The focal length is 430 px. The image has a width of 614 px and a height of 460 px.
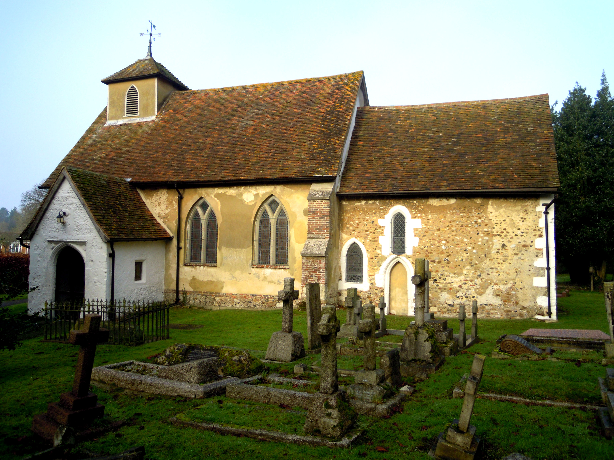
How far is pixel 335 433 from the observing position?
5434 millimetres

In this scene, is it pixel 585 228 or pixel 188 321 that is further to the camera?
pixel 585 228

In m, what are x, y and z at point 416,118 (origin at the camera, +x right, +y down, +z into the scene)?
(4.80, -4.86, 18.75)

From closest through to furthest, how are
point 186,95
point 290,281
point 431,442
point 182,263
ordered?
point 431,442
point 290,281
point 182,263
point 186,95

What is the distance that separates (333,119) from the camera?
18.0 m

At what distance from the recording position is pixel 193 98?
22.2 m

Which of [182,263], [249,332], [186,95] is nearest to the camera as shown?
[249,332]

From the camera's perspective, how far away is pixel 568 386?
719cm

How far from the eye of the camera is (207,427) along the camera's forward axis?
233 inches

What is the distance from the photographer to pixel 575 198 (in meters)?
24.7

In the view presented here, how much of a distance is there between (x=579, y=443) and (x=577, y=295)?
796 inches

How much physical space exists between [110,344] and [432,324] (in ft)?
27.5

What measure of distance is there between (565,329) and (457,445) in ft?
27.1

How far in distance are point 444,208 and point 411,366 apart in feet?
27.5

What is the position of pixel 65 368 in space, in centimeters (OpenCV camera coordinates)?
(-518, 297, 921)

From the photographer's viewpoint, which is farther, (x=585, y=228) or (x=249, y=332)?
(x=585, y=228)

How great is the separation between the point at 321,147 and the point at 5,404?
12970mm

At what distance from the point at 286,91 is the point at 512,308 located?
1395cm

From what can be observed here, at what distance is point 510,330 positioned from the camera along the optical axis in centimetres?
1283

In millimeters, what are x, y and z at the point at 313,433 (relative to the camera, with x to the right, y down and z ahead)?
(82, 2639, 5547)

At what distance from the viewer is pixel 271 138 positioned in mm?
18469

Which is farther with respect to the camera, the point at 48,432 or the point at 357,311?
the point at 357,311

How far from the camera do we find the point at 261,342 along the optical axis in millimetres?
11469
